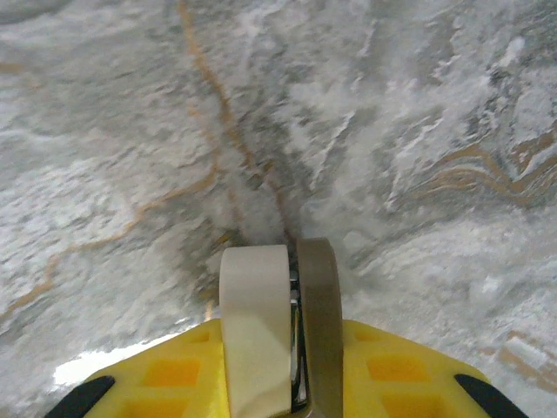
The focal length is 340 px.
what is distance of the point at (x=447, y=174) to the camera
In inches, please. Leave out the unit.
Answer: 3.8
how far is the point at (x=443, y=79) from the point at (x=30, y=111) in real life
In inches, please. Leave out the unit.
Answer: 4.1
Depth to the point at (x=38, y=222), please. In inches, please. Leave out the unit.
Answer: 3.6
